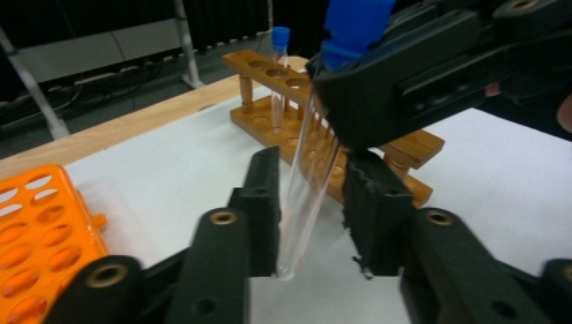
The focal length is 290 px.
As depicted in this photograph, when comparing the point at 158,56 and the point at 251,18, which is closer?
the point at 158,56

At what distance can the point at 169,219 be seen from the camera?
26.0cm

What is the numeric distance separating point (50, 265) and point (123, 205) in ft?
0.33

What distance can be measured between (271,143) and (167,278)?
26.4 cm

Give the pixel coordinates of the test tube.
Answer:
(306, 189)

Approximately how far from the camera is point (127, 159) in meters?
0.32

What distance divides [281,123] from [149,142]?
0.519ft

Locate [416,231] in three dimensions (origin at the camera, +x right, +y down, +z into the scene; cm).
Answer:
(3.1, 1.6, 7.0)

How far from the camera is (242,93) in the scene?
352 mm

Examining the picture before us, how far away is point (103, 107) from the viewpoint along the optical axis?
64.63 inches

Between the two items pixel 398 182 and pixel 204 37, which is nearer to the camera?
pixel 398 182

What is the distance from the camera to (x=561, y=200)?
0.909 ft

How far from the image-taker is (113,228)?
0.25 metres

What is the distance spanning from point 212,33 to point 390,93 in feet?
7.98

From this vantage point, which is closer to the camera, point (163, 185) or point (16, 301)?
point (16, 301)

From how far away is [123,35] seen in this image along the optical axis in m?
1.46

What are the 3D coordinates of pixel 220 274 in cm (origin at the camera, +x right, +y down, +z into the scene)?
(-1.2, 2.1, 5.5)

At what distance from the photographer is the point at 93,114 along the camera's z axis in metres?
1.58
